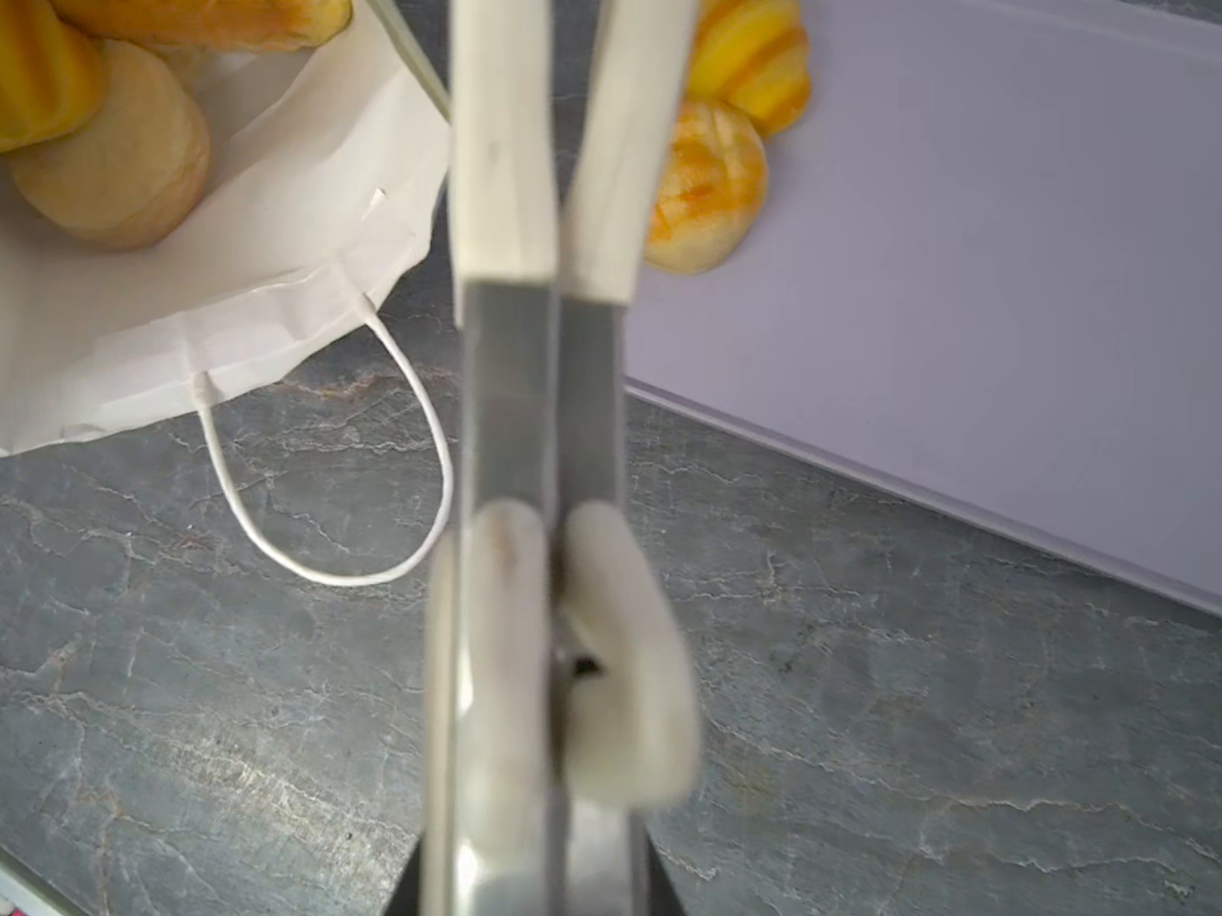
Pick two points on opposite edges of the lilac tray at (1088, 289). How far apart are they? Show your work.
True size: about 27.6 cm
Edge pixels: (1002, 533), (1127, 5)
Size in the image = sqrt((1127 - 1002)^2 + (533 - 5)^2) = 543 px
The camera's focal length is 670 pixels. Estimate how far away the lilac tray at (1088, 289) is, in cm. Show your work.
Depth = focal length * true size / size in the image = 670 * 27.6 / 543 = 34.1 cm
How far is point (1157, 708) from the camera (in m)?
0.28
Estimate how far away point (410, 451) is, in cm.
34.4
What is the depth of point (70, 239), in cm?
33.4
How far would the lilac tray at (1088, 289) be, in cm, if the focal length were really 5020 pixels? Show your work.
Depth = focal length * true size / size in the image = 5020 * 27.6 / 543 = 255.2 cm
